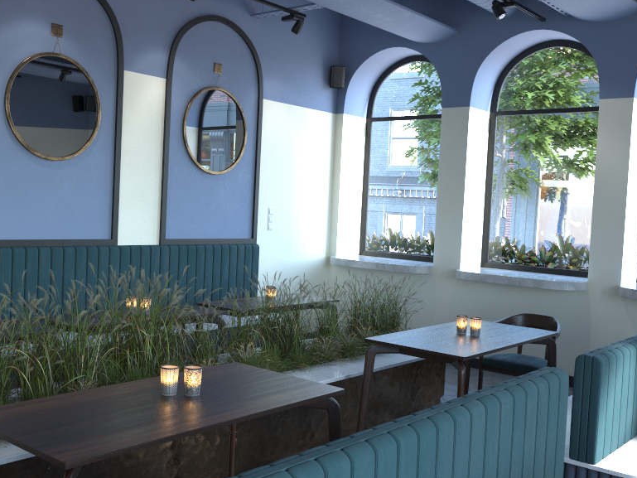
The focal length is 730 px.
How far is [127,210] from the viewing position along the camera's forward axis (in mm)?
6449

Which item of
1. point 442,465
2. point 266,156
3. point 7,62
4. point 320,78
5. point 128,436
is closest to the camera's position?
point 442,465

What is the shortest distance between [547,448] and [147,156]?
465cm

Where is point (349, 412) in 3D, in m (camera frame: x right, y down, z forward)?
(0.21, 1.18, 5.00)

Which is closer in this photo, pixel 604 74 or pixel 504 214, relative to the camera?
pixel 604 74

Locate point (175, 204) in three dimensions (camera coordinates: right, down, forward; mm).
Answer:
(-1351, -328, 6869)

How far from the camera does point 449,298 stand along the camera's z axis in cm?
781

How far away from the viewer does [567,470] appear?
3.54 meters

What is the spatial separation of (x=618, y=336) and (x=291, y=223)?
11.5ft

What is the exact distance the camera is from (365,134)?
9040 mm

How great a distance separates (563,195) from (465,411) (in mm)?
5626

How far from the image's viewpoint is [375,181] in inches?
353

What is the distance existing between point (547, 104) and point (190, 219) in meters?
3.84

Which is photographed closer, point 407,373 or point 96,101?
point 407,373

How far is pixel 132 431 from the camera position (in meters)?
2.56

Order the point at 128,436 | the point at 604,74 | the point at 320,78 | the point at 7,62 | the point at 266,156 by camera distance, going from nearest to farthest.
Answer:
the point at 128,436 → the point at 7,62 → the point at 604,74 → the point at 266,156 → the point at 320,78

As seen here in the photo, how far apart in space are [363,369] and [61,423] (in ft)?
9.06

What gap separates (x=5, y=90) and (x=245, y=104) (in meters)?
2.62

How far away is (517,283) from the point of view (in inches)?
277

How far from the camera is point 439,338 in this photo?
191 inches

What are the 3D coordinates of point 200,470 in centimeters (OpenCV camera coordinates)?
(-64, 125, 393)

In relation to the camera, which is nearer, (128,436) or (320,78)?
(128,436)

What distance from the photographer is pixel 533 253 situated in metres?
7.76
